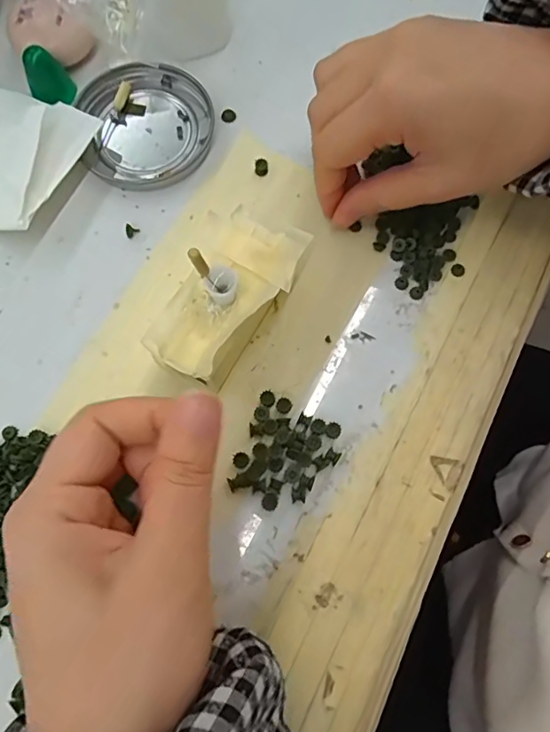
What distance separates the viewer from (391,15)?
0.317 metres

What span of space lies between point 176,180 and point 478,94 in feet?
0.525

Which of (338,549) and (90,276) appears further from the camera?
(90,276)

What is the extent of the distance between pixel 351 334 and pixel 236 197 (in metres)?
0.101

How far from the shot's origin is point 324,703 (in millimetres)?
215

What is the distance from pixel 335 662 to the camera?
22.0 centimetres

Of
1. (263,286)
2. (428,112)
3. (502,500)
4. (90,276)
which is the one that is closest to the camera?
(428,112)

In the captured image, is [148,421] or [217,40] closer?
[148,421]

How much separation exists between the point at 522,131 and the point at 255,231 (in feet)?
0.391

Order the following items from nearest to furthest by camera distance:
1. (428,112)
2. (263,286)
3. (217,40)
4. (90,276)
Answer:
(428,112) → (263,286) → (90,276) → (217,40)

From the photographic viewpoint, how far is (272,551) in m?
0.233

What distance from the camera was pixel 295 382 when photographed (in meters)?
0.252

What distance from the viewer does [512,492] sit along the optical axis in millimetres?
382

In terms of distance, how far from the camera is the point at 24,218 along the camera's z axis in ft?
0.822

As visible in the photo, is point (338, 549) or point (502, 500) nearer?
point (338, 549)

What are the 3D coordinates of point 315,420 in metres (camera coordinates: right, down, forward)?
(0.020, 0.027, 0.246)

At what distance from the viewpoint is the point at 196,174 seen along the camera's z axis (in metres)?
0.282

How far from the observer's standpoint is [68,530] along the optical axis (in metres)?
0.151

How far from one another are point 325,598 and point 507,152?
21.1cm

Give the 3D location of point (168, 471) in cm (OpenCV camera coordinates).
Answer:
(-3.3, 3.3, 15.6)

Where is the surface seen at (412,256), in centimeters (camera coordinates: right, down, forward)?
(7.4, -5.9, 26.7)

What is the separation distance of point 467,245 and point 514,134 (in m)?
0.074

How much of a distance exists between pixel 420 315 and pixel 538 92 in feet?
0.356
